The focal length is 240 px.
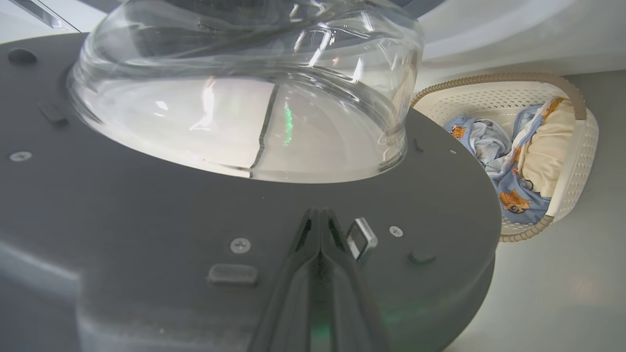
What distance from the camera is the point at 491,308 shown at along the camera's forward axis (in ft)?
1.538

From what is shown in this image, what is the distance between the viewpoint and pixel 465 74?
37.7 centimetres

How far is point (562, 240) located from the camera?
1.220ft

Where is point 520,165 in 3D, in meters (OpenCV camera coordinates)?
(0.346, -0.013, 0.388)

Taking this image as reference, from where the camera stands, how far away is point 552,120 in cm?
33.3

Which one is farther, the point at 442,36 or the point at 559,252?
the point at 559,252

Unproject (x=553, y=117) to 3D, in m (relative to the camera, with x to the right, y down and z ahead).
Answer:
(0.349, -0.080, 0.332)

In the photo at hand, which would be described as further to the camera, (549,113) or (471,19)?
(549,113)

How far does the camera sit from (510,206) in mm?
392

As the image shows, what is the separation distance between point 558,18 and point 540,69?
0.143 m

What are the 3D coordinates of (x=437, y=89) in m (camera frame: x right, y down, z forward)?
(0.238, -0.157, 0.448)

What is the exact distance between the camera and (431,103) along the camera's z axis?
491 millimetres

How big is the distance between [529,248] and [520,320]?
0.136 m

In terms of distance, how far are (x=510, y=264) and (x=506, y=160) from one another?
0.199 metres

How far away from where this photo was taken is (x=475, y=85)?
1.298 feet

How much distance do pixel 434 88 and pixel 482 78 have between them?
93mm

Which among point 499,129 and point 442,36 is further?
point 499,129

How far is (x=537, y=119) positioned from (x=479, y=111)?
0.135 metres

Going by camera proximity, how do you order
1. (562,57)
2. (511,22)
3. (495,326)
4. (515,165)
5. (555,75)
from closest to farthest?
(511,22) < (562,57) < (555,75) < (515,165) < (495,326)

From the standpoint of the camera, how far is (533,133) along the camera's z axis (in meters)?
0.366

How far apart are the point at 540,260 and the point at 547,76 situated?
30.8 cm

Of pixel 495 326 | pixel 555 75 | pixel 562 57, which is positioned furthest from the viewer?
pixel 495 326

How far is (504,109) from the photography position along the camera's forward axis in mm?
443
